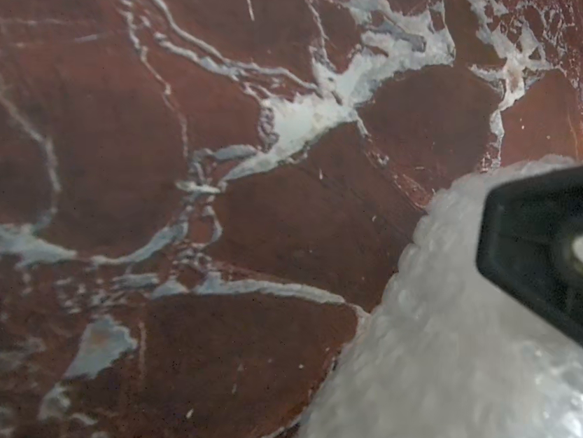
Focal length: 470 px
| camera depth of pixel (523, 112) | 20.2 centimeters. |
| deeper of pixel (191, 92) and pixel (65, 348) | Pixel (191, 92). |
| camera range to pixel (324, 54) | 15.6 centimeters. |
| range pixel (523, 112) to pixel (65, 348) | 19.2 centimeters. |
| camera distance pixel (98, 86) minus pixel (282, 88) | -2.2 centimeters. |
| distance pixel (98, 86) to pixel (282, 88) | 4.8 centimeters. |
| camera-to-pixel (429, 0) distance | 18.2 centimeters. |
